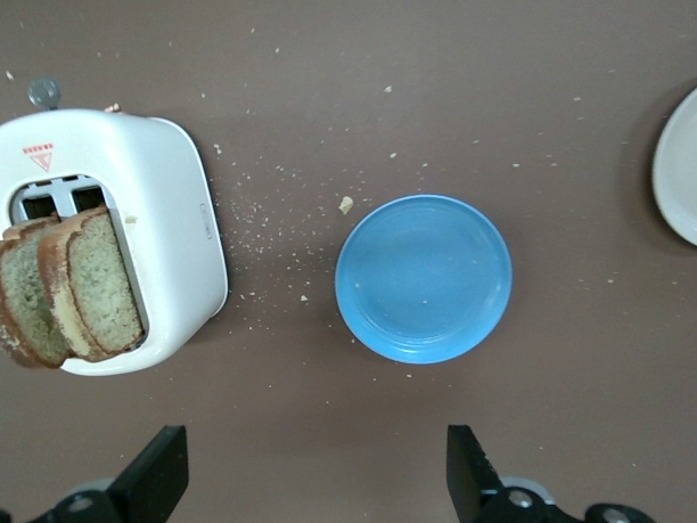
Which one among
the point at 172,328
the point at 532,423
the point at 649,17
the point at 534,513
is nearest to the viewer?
the point at 534,513

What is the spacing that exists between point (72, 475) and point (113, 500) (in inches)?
24.52

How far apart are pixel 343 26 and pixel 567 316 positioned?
0.416 meters

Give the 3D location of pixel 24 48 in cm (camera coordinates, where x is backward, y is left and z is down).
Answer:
(-46.8, 34.5, -22.7)

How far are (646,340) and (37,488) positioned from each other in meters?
0.823

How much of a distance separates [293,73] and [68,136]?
0.763 feet

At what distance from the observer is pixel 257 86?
47.5cm

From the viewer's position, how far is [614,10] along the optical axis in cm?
45.4

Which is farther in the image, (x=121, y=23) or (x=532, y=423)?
(x=532, y=423)

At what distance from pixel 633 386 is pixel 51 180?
0.663m

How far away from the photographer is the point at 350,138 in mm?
486

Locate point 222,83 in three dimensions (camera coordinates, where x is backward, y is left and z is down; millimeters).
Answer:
(-474, 135, -191)

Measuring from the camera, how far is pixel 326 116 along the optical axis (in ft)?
1.578

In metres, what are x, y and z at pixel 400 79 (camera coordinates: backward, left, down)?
(-0.471, -0.055, -0.194)

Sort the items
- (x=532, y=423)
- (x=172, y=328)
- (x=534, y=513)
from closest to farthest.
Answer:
(x=534, y=513) → (x=172, y=328) → (x=532, y=423)

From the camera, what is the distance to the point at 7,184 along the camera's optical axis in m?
0.340

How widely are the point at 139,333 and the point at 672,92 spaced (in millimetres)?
582

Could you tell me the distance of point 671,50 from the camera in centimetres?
46.2

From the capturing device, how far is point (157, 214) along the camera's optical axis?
361mm

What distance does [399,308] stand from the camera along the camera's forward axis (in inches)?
20.63

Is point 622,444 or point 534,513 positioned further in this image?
point 622,444

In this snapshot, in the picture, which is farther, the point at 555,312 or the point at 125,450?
the point at 125,450

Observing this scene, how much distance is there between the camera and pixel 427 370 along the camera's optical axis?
0.547 metres
